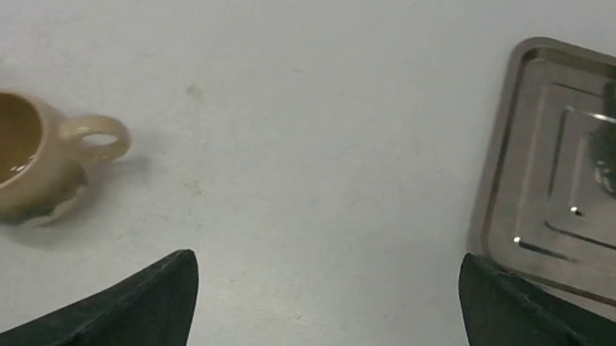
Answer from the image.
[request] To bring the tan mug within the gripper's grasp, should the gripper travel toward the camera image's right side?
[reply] No.
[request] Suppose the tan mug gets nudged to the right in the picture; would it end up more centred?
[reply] Yes.
